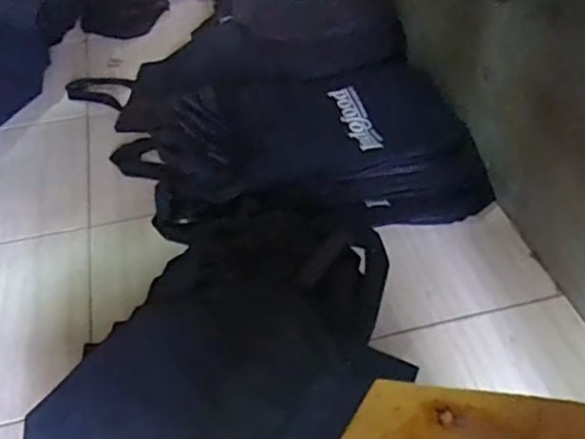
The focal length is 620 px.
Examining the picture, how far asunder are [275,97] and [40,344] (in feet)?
2.289

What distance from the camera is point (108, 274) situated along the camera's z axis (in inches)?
44.53

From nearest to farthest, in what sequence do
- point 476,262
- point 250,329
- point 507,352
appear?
point 250,329, point 507,352, point 476,262

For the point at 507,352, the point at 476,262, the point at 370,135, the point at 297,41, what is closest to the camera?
the point at 507,352

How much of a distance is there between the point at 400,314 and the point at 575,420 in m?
0.468

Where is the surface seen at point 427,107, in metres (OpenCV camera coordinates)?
(0.290, -0.239, 1.327)

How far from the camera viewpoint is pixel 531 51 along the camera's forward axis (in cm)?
100.8

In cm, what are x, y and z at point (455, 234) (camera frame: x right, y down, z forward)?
(30.6, 2.8, 116.1)

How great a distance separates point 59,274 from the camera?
1.132 m

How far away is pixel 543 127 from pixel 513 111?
8.1cm

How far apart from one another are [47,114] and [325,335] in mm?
1024

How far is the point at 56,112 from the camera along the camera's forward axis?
5.025 ft

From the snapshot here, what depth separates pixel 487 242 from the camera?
1153 mm

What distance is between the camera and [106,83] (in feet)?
5.317

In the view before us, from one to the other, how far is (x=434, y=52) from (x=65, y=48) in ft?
3.421

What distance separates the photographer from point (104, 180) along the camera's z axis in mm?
1336

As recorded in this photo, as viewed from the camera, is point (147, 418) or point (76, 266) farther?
point (76, 266)

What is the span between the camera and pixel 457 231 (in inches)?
45.89

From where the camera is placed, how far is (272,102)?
1340 mm

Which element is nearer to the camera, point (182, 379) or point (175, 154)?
point (182, 379)

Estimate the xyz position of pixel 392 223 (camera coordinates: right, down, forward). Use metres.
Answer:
(0.189, 0.008, 1.168)

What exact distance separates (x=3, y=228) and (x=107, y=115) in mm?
406

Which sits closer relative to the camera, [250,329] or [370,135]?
[250,329]
